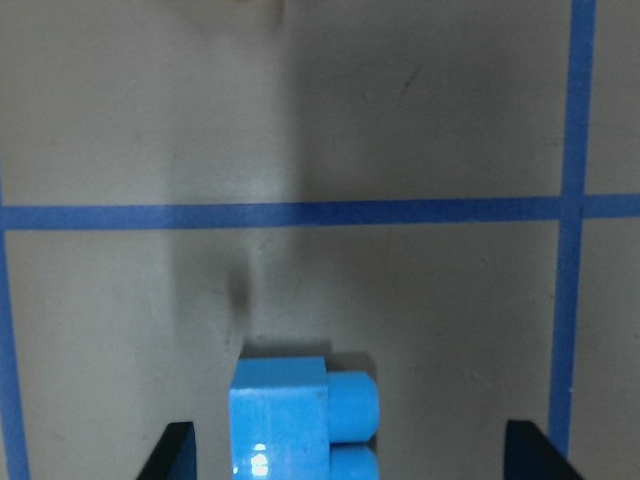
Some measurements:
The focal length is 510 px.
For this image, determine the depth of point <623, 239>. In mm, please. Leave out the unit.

216

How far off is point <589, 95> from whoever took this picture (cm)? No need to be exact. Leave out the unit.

21

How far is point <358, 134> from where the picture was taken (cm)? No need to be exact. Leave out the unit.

21

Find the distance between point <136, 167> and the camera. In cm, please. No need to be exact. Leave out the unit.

20

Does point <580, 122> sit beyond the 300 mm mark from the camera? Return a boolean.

false

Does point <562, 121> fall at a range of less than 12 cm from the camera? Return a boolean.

false

